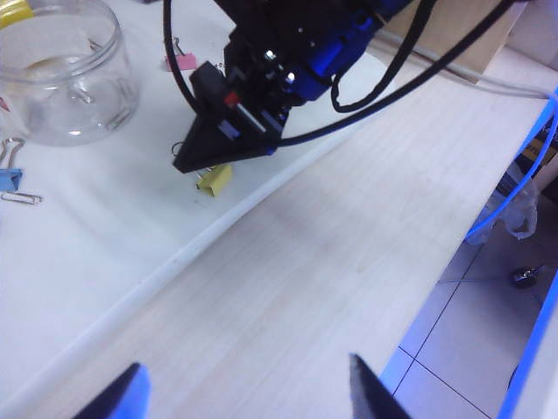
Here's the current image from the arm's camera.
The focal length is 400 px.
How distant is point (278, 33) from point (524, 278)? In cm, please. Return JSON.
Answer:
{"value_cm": 127.5}
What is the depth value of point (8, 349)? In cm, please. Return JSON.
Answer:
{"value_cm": 22.4}
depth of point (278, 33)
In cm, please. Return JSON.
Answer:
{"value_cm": 21.3}
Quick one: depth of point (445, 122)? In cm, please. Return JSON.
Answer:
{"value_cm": 45.9}
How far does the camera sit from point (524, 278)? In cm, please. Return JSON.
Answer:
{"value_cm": 120.2}
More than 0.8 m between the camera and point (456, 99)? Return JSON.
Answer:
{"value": false}
